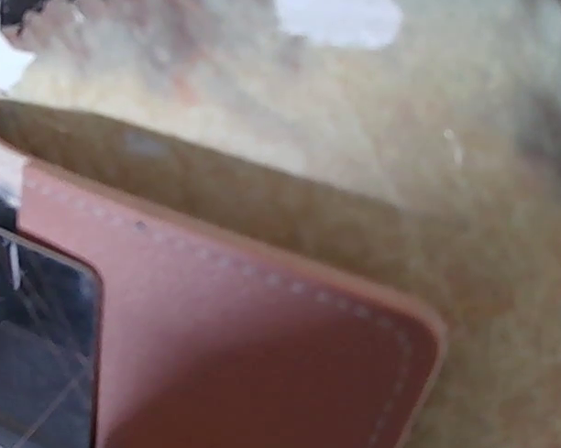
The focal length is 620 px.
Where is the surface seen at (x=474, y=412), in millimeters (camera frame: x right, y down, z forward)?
(27, 25, 74)

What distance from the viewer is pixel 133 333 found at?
0.079 m

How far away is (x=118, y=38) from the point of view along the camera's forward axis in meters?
0.075

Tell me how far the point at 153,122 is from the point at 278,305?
0.095 feet

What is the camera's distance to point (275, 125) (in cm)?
7.1

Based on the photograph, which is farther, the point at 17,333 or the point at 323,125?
the point at 17,333

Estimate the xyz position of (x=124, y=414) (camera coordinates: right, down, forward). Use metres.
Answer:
(-0.021, 0.029, 0.086)

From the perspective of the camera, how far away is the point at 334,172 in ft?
0.232

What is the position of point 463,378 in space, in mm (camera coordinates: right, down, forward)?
(24, 20, 73)

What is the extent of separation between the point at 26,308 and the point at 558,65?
3.11 inches

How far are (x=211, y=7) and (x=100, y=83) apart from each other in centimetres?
2.0

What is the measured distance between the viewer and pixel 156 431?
0.275ft

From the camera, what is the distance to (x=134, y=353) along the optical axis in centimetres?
8.0

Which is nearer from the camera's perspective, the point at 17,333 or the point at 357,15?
the point at 357,15

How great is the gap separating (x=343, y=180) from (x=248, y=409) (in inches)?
1.19

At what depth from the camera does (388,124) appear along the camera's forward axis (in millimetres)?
66

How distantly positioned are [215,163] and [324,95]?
1.7cm

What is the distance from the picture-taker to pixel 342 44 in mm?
64

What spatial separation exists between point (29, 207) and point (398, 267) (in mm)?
49

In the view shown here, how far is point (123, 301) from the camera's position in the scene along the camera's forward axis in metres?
0.078
